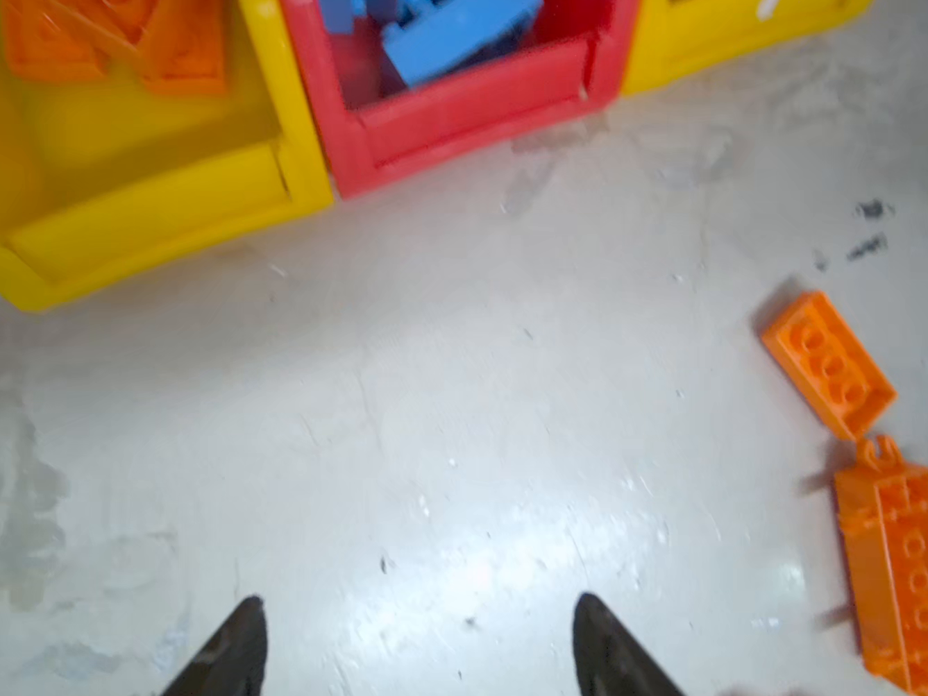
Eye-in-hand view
Of the red plastic bin seen at (x=386, y=135) and the small orange lego seen at (x=890, y=497), the object located farther from the end-effector's fingertips is the small orange lego.
On the horizontal axis of the image, the small orange studded plastic brick seen at (x=812, y=343) is positioned relative to the gripper on the right.
Carrying the yellow plastic bin seen at (x=66, y=184) to the small orange studded plastic brick seen at (x=812, y=343) means a horizontal move to the right in the frame.
The vertical direction in the picture that takes the small orange studded plastic brick seen at (x=812, y=343) to the small orange lego seen at (x=890, y=497) is down.
The vertical direction in the image that takes the gripper away from the yellow plastic bin seen at (x=66, y=184) is down.
